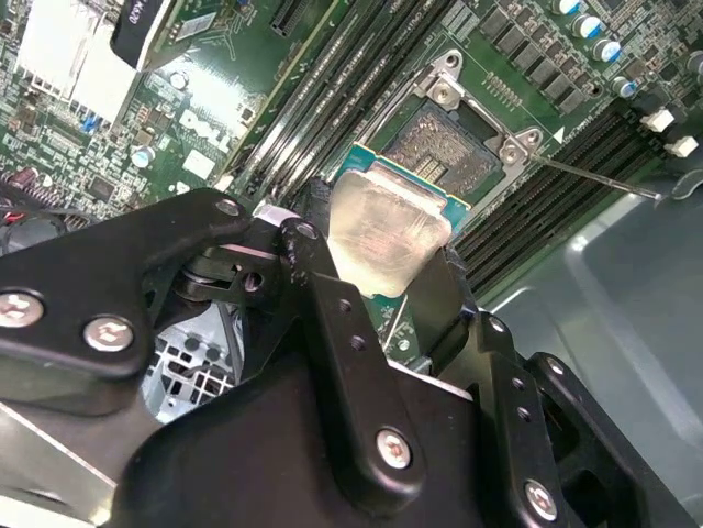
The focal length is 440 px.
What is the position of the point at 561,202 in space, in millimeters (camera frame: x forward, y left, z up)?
(228, -111, 31)

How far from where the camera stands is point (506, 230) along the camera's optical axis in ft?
0.788

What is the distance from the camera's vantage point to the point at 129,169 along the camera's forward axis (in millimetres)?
226

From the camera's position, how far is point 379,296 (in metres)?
0.270

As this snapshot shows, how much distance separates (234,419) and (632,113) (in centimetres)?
21.0

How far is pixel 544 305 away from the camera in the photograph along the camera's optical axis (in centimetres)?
23.8

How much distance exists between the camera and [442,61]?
192 millimetres

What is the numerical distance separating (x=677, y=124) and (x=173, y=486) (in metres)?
0.237

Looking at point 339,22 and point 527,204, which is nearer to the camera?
point 339,22

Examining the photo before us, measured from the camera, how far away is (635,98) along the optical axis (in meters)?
0.197

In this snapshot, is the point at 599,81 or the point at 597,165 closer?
the point at 599,81

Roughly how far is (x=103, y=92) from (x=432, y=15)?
0.149 meters

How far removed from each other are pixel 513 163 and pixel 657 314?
0.093 meters

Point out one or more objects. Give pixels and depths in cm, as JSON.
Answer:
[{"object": "cpu", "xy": [387, 235], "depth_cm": 14.7}]

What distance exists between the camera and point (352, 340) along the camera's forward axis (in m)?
0.080

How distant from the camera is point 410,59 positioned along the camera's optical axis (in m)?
0.192

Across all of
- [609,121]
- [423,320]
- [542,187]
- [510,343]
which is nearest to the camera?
[510,343]

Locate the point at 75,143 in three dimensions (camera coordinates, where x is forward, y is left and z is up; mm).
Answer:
(218, 139, 60)
